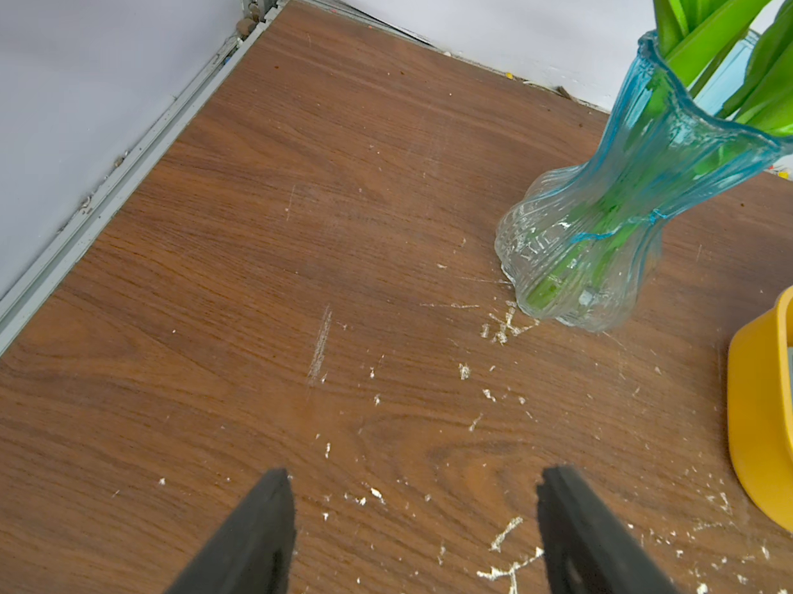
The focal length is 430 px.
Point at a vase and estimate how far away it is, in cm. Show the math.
Pixel: (580, 246)
Opposite edges: (516, 292), (745, 71)
Size in the image = sqrt((745 - 516)^2 + (292 - 71)^2) = 318 px
True size: about 18.5 cm
Depth = focal length * true size / size in the image = 430 * 18.5 / 318 = 25.0 cm
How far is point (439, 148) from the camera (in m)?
0.409
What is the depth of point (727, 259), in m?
0.402
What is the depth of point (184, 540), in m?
0.239
